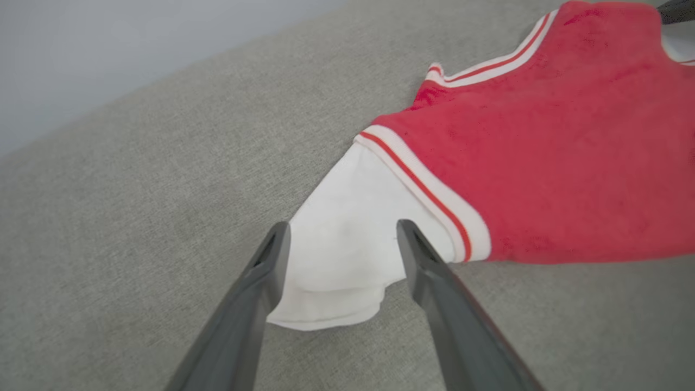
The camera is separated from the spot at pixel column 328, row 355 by 14 cm.
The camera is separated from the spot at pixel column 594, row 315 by 16 cm.
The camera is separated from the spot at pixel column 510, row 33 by 26 cm.
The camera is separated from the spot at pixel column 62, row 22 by 25 cm.
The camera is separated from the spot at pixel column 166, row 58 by 33 cm.
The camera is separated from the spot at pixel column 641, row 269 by 17 cm.
